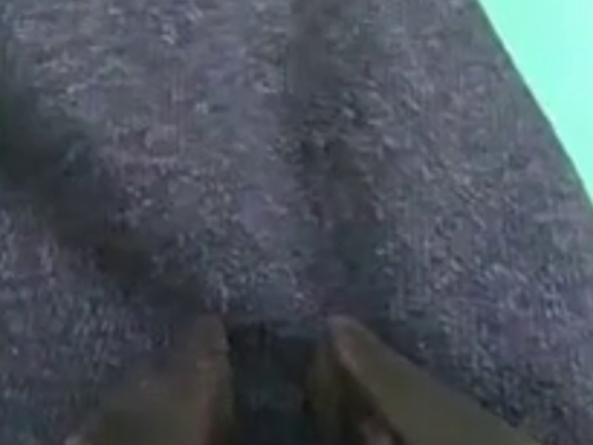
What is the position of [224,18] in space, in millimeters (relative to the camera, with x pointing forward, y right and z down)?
(120, -10, -26)

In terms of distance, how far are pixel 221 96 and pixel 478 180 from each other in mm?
32

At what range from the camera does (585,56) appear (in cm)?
13.9

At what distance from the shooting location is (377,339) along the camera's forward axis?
0.109m

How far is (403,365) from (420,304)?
0.67 inches

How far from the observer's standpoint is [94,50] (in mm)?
114

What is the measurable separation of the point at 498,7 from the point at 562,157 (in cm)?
3.1

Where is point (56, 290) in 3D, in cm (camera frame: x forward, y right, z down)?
(10.7, -2.8, 0.8)

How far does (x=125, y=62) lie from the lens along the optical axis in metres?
0.115

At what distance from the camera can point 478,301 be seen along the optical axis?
0.110m

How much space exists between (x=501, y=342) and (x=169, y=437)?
0.048m

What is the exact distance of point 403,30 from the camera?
0.122 m

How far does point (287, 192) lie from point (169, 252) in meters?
0.016

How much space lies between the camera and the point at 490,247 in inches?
4.41

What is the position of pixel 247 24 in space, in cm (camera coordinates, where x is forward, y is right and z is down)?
(12.0, -0.7, -2.5)

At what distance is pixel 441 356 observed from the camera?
0.357 feet

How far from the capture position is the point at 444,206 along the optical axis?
113mm

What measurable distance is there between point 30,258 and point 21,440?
2.2cm
